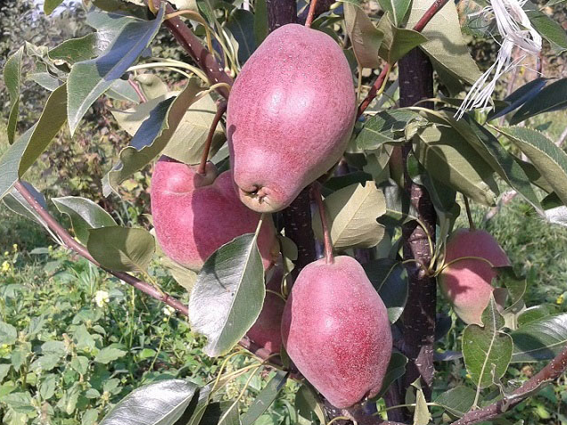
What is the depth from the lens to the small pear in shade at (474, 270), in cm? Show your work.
Opposite edges: (474, 228), (474, 324)
True size across the line of sight ≈ 11.8 cm
Apparent size = 324 − 228 = 96 px
Focal length ≈ 660 px
Distance from the camera = focal length × true size / apparent size = 660 × 11.8 / 96 = 81.1 cm
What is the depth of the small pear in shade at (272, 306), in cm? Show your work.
Opposite edges: (277, 265), (270, 354)
True size across the line of sight ≈ 9.1 cm
Apparent size = √((277 − 270)² + (354 − 265)²) = 89 px
Distance from the camera = focal length × true size / apparent size = 660 × 9.1 / 89 = 67.5 cm
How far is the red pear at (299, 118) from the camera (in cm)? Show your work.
Opposite edges: (287, 23), (287, 207)
True size across the line of sight ≈ 13.0 cm
Apparent size = 207 − 23 = 184 px
Distance from the camera = focal length × true size / apparent size = 660 × 13.0 / 184 = 46.6 cm
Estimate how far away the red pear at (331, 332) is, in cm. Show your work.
Opposite edges: (339, 255), (339, 408)
True size across the line of sight ≈ 13.1 cm
Apparent size = 408 − 255 = 153 px
Distance from the camera = focal length × true size / apparent size = 660 × 13.1 / 153 = 56.5 cm
